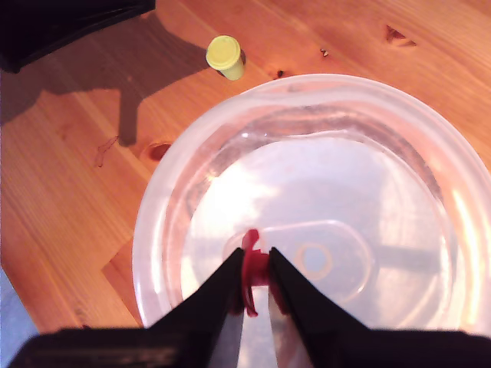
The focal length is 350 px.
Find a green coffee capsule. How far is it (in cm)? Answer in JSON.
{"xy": [225, 57], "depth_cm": 29.7}
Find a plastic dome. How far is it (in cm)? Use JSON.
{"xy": [330, 199], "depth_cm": 19.8}
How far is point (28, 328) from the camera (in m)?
0.337
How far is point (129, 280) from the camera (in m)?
0.316
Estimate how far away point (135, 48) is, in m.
0.367
